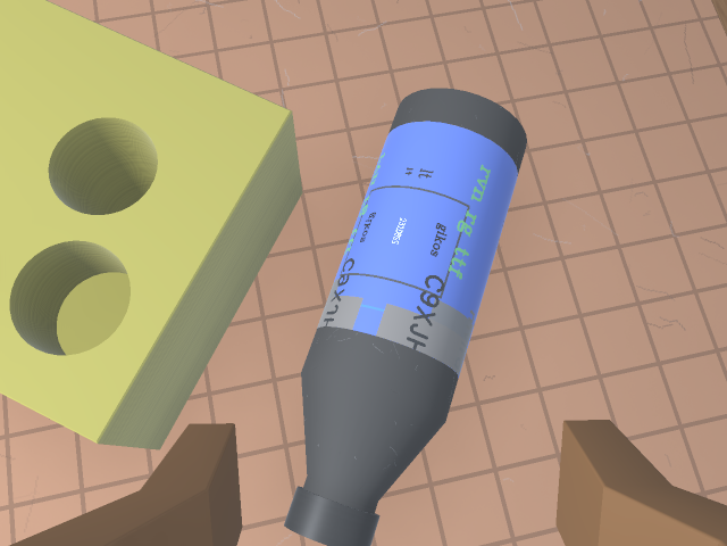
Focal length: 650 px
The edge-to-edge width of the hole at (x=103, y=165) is 3.5 centimetres.
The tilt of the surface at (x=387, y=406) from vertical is 64 degrees.
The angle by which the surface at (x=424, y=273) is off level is 7 degrees.
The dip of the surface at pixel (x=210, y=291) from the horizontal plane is 90 degrees.
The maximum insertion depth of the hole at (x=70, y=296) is 3.4 centimetres.
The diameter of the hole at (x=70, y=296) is 3.6 centimetres.
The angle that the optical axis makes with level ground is 73 degrees.
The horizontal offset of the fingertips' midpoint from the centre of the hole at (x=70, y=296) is 10.7 centimetres.
